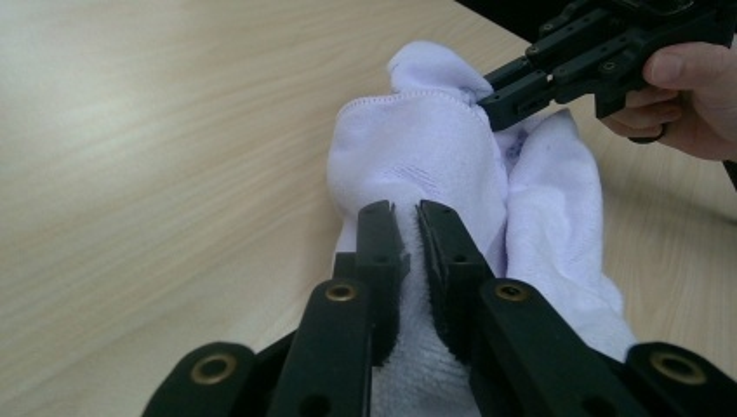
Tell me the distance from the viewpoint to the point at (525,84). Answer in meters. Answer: Approximately 0.22 m.
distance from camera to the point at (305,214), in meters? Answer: Approximately 0.21 m.
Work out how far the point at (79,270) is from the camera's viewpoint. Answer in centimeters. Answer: Approximately 16 cm.
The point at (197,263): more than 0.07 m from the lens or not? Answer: Yes.
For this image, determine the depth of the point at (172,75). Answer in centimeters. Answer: Approximately 26 cm.
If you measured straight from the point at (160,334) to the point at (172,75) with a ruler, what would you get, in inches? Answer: Approximately 7 in.
